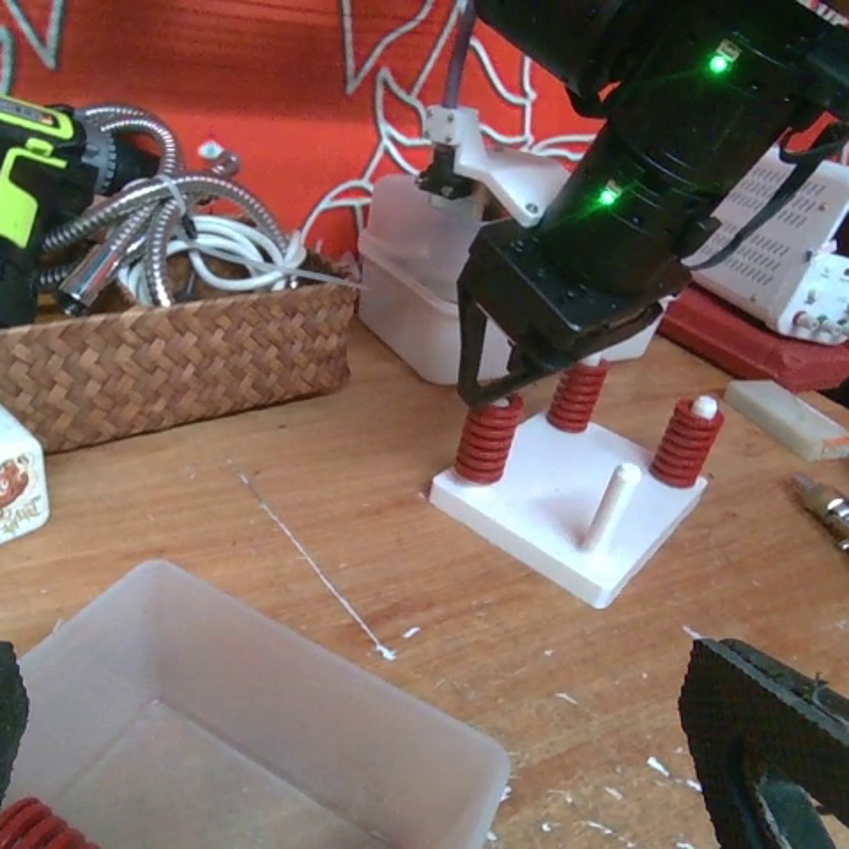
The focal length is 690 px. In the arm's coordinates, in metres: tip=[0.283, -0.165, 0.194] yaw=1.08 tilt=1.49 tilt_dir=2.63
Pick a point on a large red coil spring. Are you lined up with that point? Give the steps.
Large red coil spring: pixel (29, 823)
Where the gripper would land if lowered straight down: below the picture
Offset right in the picture ≈ -0.081 m
Offset up in the picture ≈ 0.056 m
Picture right, in the arm's axes = (cos(yaw), sin(yaw)) = (cos(1.08), sin(1.08)) = (0.471, 0.882)
Picture up, in the arm's axes = (-sin(yaw), cos(yaw)) = (-0.882, 0.471)
Move = offset right × picture right + offset up × picture up = -0.081 × (0.471, 0.882) + 0.056 × (-0.882, 0.471) = (-0.088, -0.045) m
Goal = tip + move = (0.283, -0.165) + (-0.088, -0.045) = (0.195, -0.210) m
Length of the move = √((-0.088)² + (-0.045)²) = 0.099 m
Lined up (within 0.02 m)? 0.099 ≥ 0.02, so no
